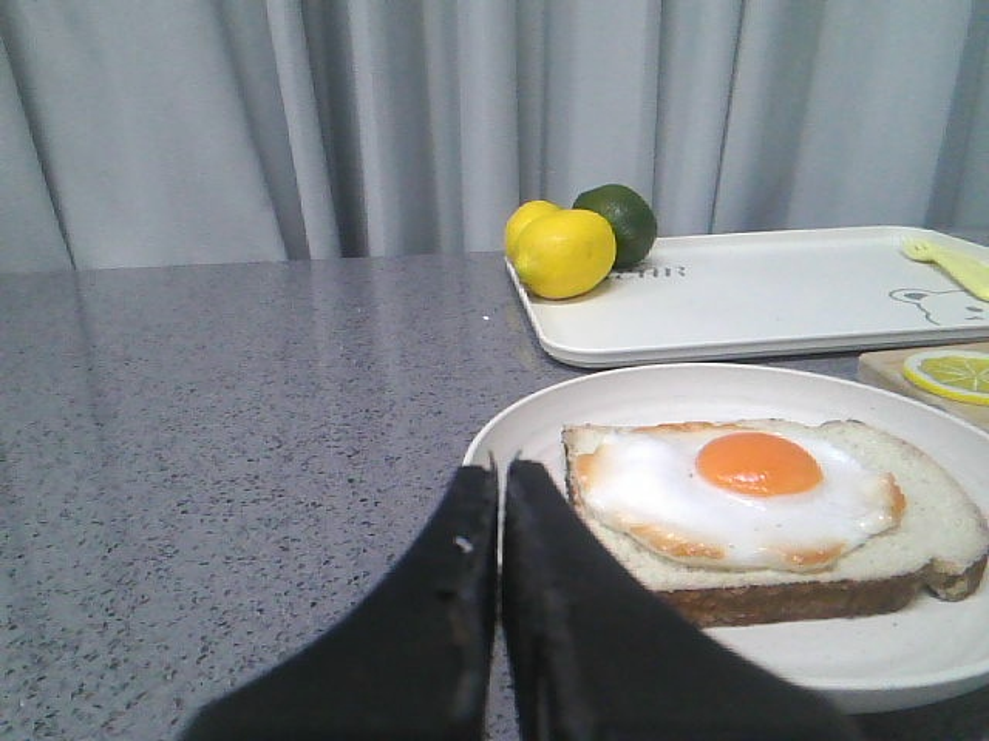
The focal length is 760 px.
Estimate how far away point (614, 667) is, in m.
0.06
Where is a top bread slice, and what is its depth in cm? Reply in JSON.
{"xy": [935, 551], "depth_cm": 23.4}
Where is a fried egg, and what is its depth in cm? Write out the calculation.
Location: (708, 494)
Edges: (579, 482), (901, 514)
Span in the image = sqrt((901 - 579)^2 + (514 - 482)^2) = 324 px
True span: about 10.4 cm
Depth = focal length * true span / span in the image = 760 * 10.4 / 324 = 24.4 cm
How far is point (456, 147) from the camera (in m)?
0.70
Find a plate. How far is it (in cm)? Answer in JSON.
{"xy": [881, 663], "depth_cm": 21.1}
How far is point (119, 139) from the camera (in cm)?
65.5
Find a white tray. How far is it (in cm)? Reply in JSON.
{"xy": [719, 297], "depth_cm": 53.9}
